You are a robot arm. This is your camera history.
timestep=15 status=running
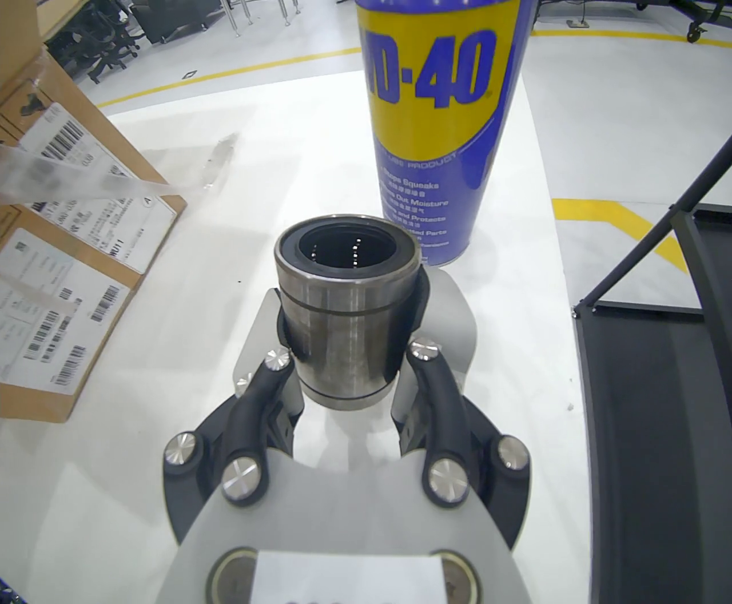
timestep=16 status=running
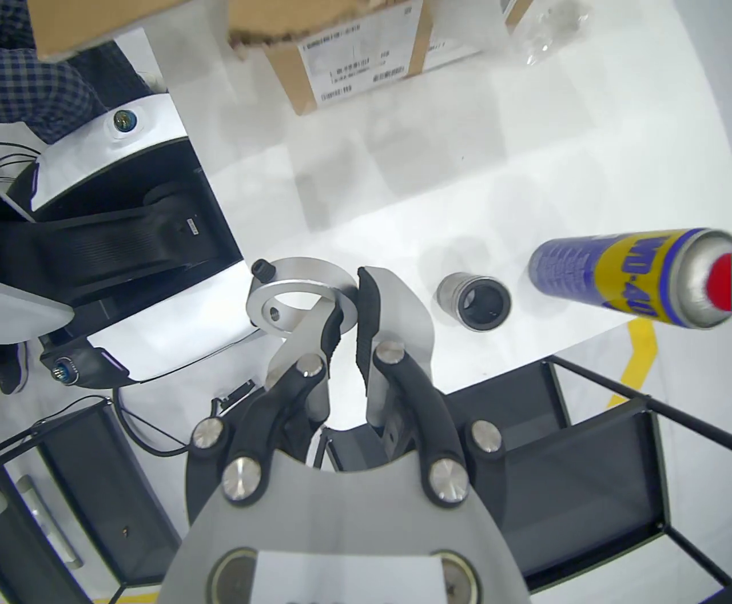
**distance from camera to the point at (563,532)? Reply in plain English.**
58 cm.

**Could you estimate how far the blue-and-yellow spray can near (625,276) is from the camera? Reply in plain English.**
It's 18 cm away.

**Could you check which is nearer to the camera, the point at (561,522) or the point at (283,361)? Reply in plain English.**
The point at (283,361) is nearer the lens.

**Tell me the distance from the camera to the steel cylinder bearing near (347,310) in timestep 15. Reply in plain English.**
Roughly 9 cm.

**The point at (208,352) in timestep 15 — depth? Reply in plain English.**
The camera is 21 cm from the point at (208,352) in timestep 15.

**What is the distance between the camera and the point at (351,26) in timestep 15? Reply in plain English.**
214 cm or so.

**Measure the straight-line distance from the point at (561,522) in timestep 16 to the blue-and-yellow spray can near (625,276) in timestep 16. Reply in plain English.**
About 74 cm, straight-line.

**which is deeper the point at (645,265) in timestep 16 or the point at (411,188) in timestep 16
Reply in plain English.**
The point at (411,188) in timestep 16 is further.

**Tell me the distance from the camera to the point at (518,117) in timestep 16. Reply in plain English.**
28 cm from the camera.

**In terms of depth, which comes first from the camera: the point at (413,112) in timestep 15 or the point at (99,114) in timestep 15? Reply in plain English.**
Should be the point at (413,112) in timestep 15.

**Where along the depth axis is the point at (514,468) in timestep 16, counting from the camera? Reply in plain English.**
About 57 cm.

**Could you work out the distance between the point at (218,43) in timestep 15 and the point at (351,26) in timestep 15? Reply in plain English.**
Roughly 151 cm in a straight line.

